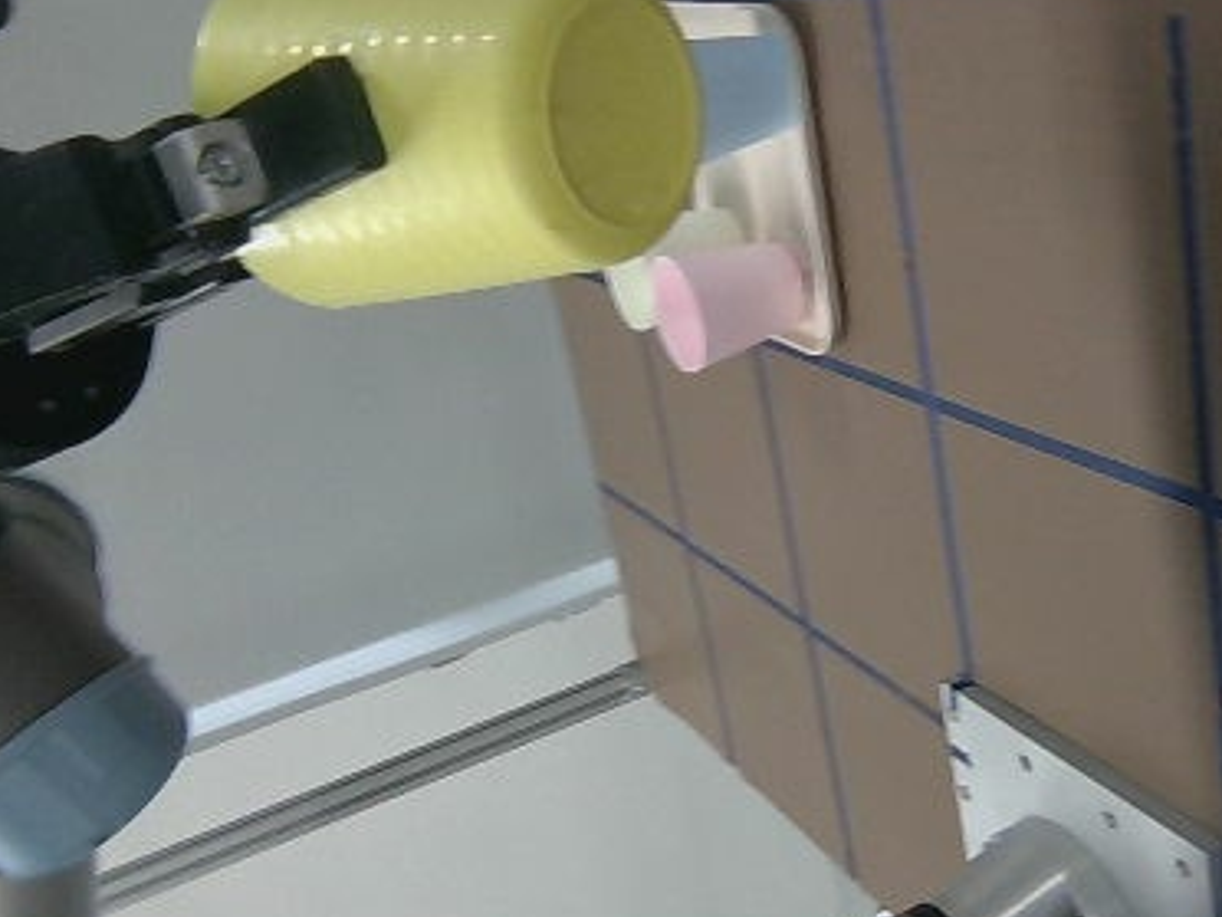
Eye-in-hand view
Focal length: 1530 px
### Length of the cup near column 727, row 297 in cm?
9.5 cm

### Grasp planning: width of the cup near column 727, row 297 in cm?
6.5 cm

